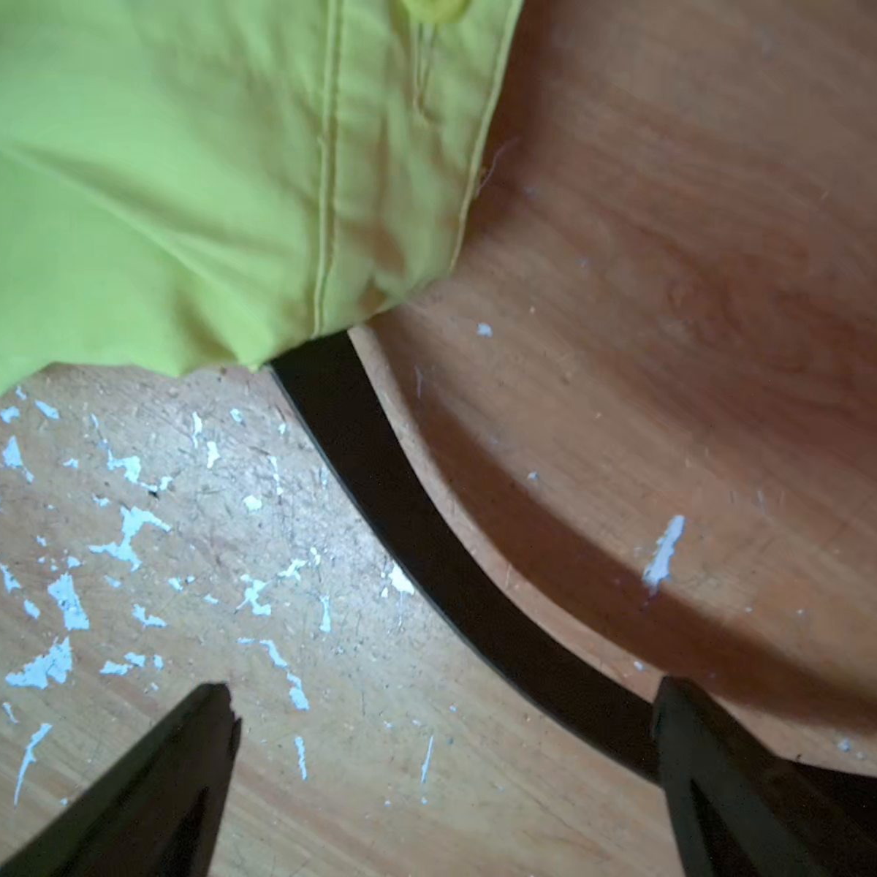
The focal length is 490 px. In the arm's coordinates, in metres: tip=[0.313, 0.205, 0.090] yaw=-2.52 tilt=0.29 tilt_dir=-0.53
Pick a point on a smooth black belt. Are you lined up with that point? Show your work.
Smooth black belt: at (417, 533)
Going straight down, the gripper lands at: (474, 542)
Offset right in the picture ~ -0.018 m
Offset up in the picture ~ 0.006 m
Picture right, in the arm's axes = (cos(yaw), sin(yaw)) = (cos(-2.52), sin(-2.52)) = (-0.813, -0.582)
Picture up, in the arm's axes = (-sin(yaw), cos(yaw)) = (0.582, -0.813)
Move = offset right * picture right + offset up * picture up = -0.018 * (-0.813, -0.582) + 0.006 * (0.582, -0.813) = (0.018, 0.006) m
Goal = tip + move = (0.313, 0.205) + (0.018, 0.006) = (0.331, 0.211) m
Distance to move = sqrt(0.018**2 + 0.006**2) = 0.019 m
Lined up (within 0.02 m)? 0.019 < 0.02, so yes
